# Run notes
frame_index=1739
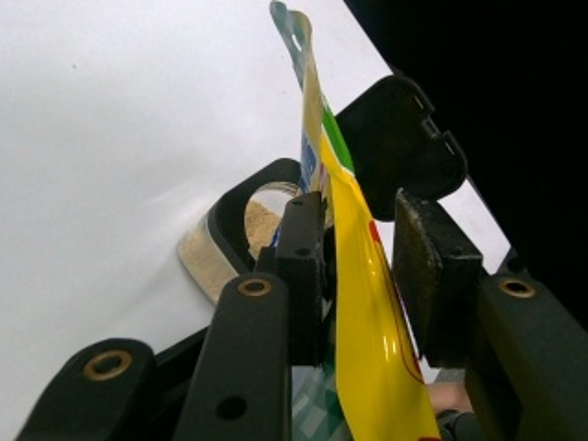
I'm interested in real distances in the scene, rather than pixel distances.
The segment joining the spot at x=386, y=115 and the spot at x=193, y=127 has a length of 0.160 m.
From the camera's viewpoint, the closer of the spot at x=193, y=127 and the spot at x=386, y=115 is the spot at x=386, y=115.
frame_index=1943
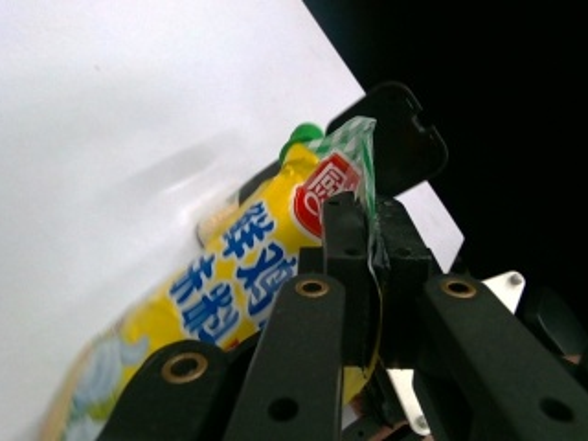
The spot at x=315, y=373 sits 0.055 m from the camera.
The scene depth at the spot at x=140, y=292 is 0.273 m.
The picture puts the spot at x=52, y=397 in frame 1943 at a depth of 0.226 m.
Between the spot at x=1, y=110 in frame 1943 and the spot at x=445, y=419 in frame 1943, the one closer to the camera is the spot at x=445, y=419 in frame 1943.
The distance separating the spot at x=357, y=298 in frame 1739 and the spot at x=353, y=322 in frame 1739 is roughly 0.006 m.
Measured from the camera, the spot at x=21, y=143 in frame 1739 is 0.252 m away.
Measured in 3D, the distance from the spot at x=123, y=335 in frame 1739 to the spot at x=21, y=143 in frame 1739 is 0.132 m.
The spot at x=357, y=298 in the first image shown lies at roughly 0.093 m from the camera.
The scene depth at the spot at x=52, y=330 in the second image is 0.237 m.
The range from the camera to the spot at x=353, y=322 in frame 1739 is 0.090 m.
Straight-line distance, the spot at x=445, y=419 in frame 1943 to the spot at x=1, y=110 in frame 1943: 0.301 m.
